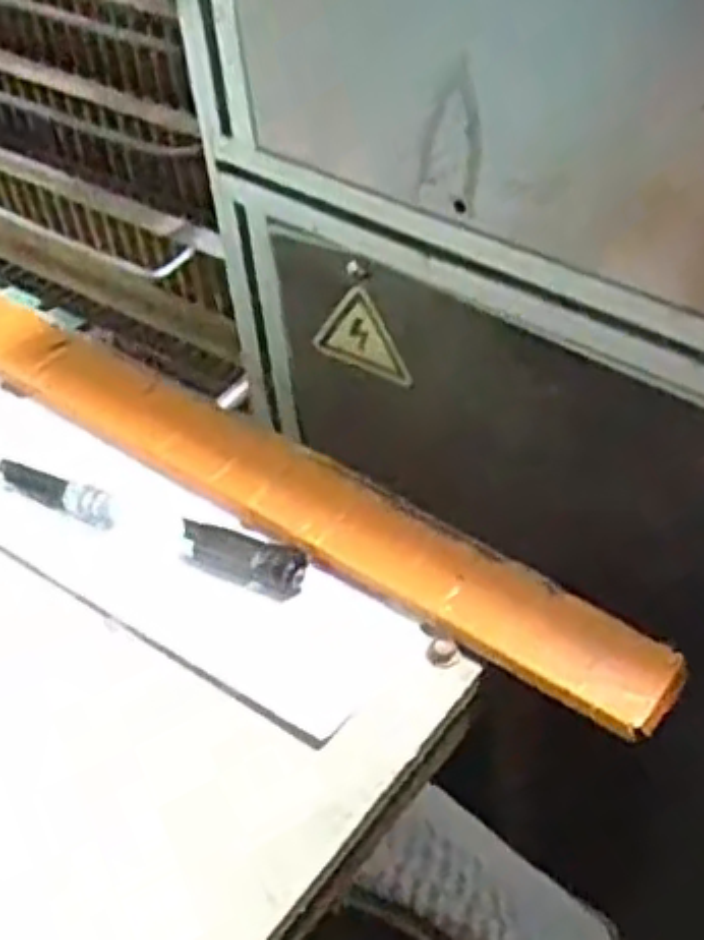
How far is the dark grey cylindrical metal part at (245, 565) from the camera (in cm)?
42.5
